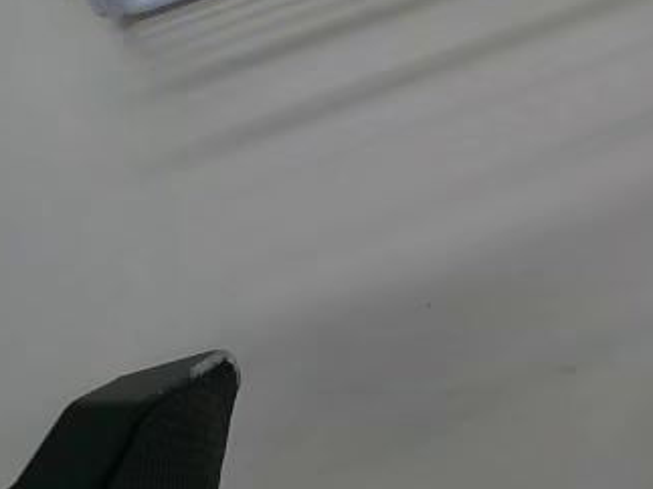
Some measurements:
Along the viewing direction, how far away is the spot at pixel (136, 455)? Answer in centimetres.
~7.2 centimetres
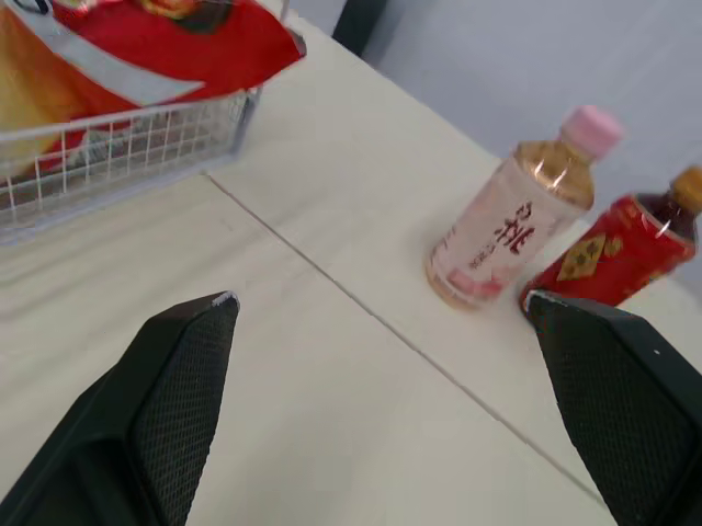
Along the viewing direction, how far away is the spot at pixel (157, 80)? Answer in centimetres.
~22.0 centimetres
